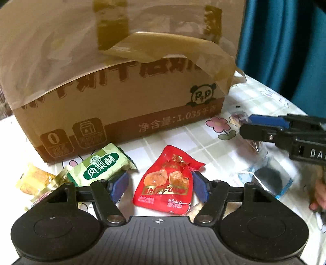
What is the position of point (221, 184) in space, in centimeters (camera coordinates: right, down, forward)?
(4.0, 3.1, 9.3)

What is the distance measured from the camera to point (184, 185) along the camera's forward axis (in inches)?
5.93

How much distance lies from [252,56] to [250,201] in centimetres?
62.2

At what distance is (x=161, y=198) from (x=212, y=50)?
15.8 centimetres

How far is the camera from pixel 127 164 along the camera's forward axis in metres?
0.159

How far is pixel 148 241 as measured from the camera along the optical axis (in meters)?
0.047

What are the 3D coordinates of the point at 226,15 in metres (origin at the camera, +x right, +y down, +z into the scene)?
(0.071, -0.135, 0.114)

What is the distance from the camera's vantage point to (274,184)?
0.161 m

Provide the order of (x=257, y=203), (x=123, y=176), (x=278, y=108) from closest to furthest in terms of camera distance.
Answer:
(x=257, y=203), (x=123, y=176), (x=278, y=108)

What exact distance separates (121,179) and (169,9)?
15.1 centimetres

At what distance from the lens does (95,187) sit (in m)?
0.088

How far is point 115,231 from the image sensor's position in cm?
5.1

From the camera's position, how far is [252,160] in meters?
0.193

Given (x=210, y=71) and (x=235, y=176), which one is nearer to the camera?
(x=210, y=71)

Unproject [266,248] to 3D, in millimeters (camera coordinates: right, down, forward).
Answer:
(38, 40, 35)

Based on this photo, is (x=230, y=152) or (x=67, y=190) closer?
(x=67, y=190)

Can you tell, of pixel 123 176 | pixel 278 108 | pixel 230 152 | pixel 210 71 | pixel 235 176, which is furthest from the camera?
pixel 278 108

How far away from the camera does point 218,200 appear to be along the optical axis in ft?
0.246

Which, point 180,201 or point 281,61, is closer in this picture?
point 180,201

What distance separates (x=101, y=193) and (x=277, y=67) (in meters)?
0.661

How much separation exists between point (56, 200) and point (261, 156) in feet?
0.822

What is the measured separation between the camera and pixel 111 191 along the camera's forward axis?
0.321 feet

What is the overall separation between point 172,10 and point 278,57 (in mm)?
557
